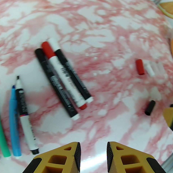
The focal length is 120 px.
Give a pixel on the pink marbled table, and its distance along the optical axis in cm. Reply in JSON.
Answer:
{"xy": [97, 20], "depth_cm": 29.1}

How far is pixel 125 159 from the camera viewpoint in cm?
6.9

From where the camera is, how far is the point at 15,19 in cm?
22.0

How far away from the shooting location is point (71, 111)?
0.19 m

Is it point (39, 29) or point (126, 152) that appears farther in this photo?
point (39, 29)

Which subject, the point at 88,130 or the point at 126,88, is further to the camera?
the point at 126,88

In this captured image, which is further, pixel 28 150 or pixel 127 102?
pixel 127 102

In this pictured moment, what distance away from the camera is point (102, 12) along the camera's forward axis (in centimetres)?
30.9

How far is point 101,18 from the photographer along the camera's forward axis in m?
0.30

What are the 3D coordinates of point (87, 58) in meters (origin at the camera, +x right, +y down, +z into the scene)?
(0.001, -0.056, 0.246)

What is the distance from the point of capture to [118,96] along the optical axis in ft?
0.80

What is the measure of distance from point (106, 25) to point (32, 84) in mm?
237

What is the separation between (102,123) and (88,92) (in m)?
0.06

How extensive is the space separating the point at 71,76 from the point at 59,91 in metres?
0.03

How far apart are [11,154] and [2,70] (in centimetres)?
15.2

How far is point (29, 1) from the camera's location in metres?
0.25

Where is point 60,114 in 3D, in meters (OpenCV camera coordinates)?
(-0.044, 0.047, 0.201)

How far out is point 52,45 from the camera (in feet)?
0.72
